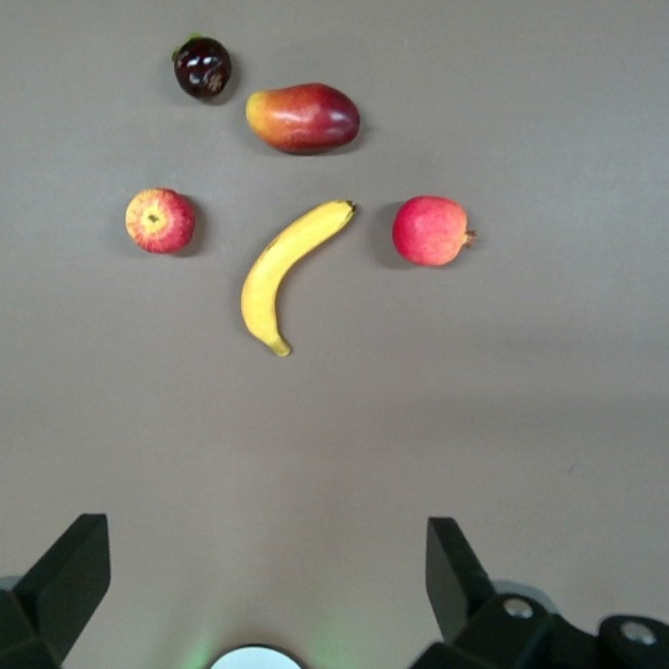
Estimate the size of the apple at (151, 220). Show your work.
Actual span ≈ 7.2 cm
Opposite edges: (126, 220), (194, 220)
Span in pixels = 194 − 126 = 68 px
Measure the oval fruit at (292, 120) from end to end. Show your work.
Actual span ≈ 11.1 cm
Opposite edges: (252, 127), (356, 111)
Span in pixels = √((356 − 252)² + (127 − 111)²) = 105 px
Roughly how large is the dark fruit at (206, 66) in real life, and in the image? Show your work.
Actual span ≈ 5.8 cm
Opposite edges: (174, 66), (230, 66)
Span in pixels = 230 − 174 = 56 px
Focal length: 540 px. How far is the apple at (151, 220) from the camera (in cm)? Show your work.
Depth = focal length × actual span / span in pixels = 540 × 7.2 / 68 = 57.2 cm
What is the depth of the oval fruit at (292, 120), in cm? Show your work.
Depth = focal length × actual span / span in pixels = 540 × 11.1 / 105 = 57.1 cm
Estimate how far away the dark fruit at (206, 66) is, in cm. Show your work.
Depth = focal length × actual span / span in pixels = 540 × 5.8 / 56 = 55.9 cm
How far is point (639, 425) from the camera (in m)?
0.65
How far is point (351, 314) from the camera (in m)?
0.64
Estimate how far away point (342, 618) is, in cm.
71.2
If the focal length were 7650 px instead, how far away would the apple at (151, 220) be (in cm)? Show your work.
Depth = focal length × actual span / span in pixels = 7650 × 7.2 / 68 = 810.0 cm
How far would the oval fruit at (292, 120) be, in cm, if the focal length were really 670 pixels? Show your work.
Depth = focal length × actual span / span in pixels = 670 × 11.1 / 105 = 70.8 cm
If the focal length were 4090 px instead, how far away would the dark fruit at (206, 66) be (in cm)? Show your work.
Depth = focal length × actual span / span in pixels = 4090 × 5.8 / 56 = 423.6 cm
